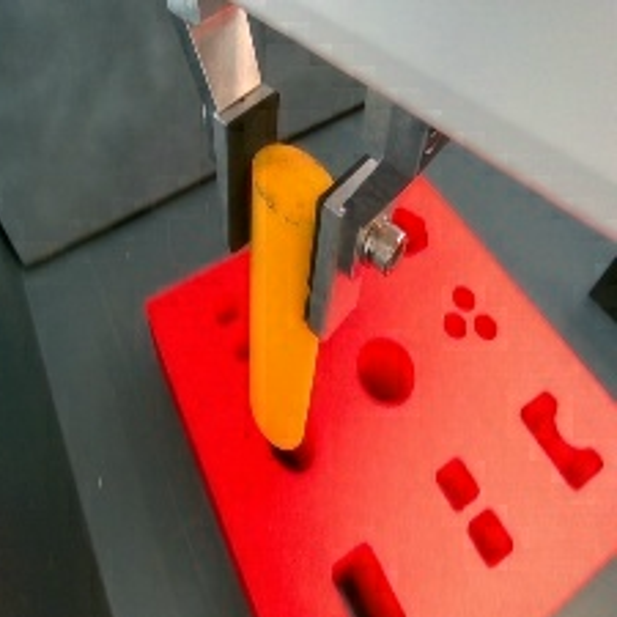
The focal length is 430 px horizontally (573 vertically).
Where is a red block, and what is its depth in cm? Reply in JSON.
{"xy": [363, 577], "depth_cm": 23.6}
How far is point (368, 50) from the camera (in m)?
0.072
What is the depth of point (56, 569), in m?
0.223
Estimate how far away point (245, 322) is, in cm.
27.8
